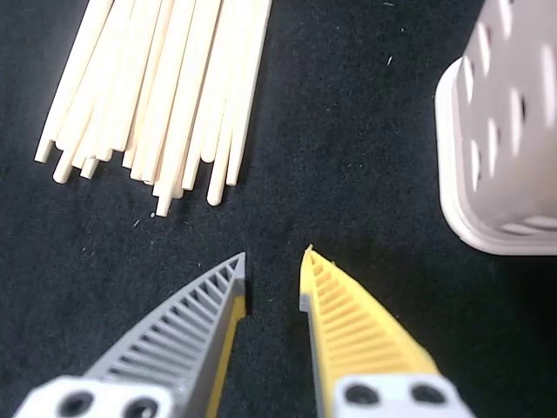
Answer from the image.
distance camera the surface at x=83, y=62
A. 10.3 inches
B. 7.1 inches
B. 7.1 inches
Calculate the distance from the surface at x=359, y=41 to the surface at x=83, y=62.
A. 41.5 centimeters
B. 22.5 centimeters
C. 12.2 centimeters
C. 12.2 centimeters
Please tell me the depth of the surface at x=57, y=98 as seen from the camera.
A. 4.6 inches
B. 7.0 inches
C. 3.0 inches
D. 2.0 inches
B. 7.0 inches
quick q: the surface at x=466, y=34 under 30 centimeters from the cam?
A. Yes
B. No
A. Yes
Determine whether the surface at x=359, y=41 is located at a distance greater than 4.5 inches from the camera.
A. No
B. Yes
B. Yes
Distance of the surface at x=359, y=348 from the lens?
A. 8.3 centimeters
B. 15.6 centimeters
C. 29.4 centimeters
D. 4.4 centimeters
A. 8.3 centimeters
